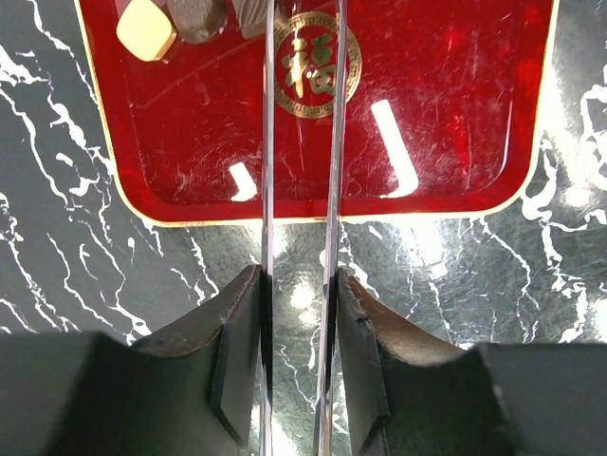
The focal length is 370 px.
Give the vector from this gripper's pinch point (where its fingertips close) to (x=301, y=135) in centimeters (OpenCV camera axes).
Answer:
(0.0, -7.7, 7.2)

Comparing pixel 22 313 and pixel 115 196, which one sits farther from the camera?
pixel 22 313

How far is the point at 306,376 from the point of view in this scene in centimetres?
28.1

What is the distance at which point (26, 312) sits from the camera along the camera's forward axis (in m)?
0.283

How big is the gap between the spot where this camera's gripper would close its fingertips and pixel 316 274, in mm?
104

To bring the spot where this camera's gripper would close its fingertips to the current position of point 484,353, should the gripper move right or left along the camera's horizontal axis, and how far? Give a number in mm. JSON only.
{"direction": "right", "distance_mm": 21}

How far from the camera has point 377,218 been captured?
21.8 cm

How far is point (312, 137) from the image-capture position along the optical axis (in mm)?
221

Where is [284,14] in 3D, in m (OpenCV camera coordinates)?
(-0.011, -0.118, 0.200)

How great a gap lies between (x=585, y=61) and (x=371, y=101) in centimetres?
11.6

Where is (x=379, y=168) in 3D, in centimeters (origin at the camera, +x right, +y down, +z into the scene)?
(4.5, -3.8, 22.3)

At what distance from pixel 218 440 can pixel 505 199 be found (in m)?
0.192

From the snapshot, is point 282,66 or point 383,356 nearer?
point 383,356

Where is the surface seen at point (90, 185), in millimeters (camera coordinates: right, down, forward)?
(-143, -31, 245)

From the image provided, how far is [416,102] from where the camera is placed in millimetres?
210

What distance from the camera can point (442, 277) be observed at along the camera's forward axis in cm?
24.6

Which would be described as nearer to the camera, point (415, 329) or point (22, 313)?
point (415, 329)

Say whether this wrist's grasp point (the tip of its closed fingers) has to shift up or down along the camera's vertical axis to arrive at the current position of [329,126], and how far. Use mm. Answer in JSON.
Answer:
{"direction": "up", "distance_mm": 81}

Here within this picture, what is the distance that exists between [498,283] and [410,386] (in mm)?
224

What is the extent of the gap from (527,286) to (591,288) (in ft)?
0.132

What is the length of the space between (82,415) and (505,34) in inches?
9.40

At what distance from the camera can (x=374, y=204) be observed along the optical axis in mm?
224

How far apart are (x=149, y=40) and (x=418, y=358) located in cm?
21.3

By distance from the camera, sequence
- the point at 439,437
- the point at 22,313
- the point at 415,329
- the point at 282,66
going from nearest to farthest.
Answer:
the point at 439,437 < the point at 415,329 < the point at 282,66 < the point at 22,313

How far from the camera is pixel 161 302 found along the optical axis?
0.270 metres

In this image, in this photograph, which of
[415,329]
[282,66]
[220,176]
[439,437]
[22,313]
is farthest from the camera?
[22,313]

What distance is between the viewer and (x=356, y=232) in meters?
0.240
